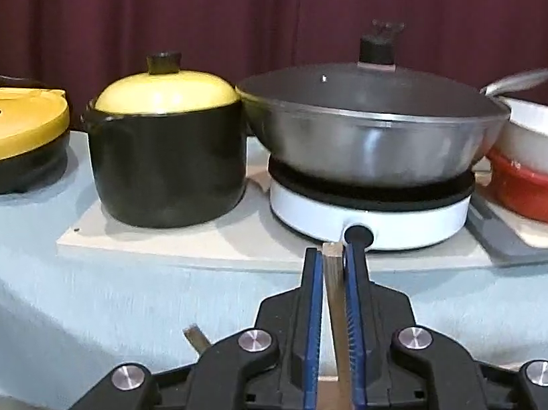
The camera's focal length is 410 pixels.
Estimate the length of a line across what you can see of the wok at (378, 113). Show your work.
Real size: about 29.1 cm
Endpoints: (236, 86), (497, 137)
Size in pixels = sqrt((497 - 236)^2 + (137 - 86)^2) = 266 px
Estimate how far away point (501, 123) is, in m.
0.41
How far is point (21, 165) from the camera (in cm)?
43.6
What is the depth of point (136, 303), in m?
0.36
